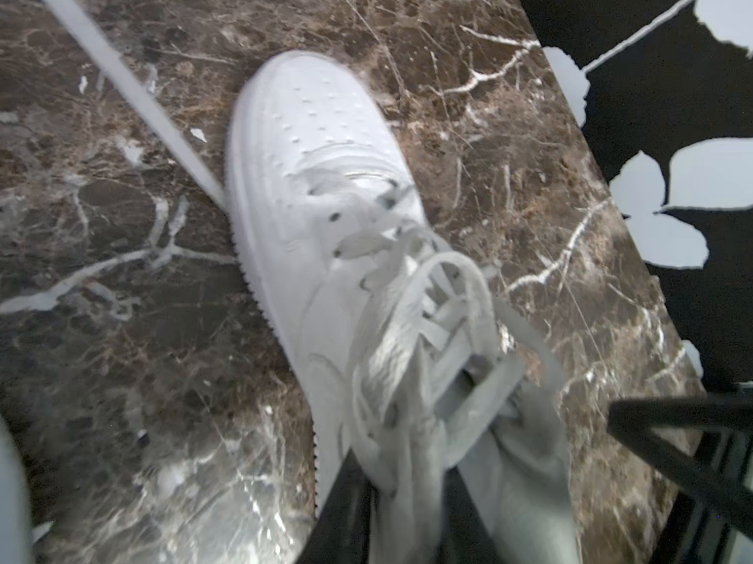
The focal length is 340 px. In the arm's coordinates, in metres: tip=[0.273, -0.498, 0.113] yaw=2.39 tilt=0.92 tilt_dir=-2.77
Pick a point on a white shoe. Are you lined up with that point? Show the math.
White shoe: at (294, 160)
Spot straight below the gripper: (301, 421)
Error right in the picture ≈ -0.025 m
Error up in the picture ≈ 0.107 m
Picture right, in the arm's axes = (cos(yaw), sin(yaw)) = (cos(2.39), sin(2.39)) = (-0.731, 0.683)
Picture up, in the arm's axes = (-sin(yaw), cos(yaw)) = (-0.683, -0.731)
Move = error right × picture right + error up × picture up = -0.025 × (-0.731, 0.683) + 0.107 × (-0.683, -0.731) = (-0.055, -0.095) m
Target = tip + move = (0.273, -0.498) + (-0.055, -0.095) = (0.218, -0.593) m
Length of the move = √((-0.055)² + (-0.095)²) = 0.110 m
Lined up (within 0.02 m)? 0.110 ≥ 0.02, so no
